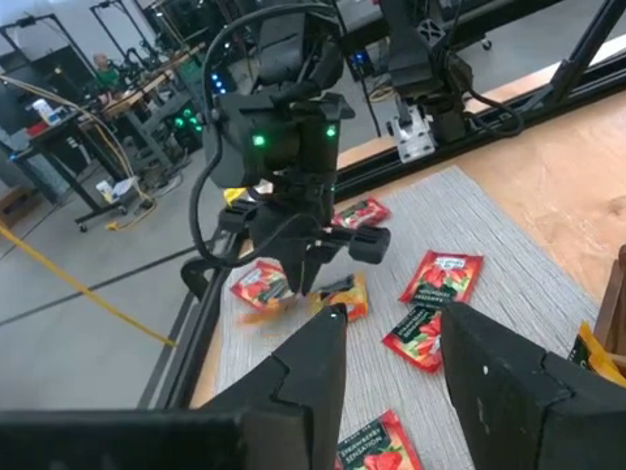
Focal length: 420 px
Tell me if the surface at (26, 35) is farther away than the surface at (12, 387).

Yes.

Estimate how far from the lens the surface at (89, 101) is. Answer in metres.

4.07 metres.

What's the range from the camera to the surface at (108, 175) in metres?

4.36 metres.

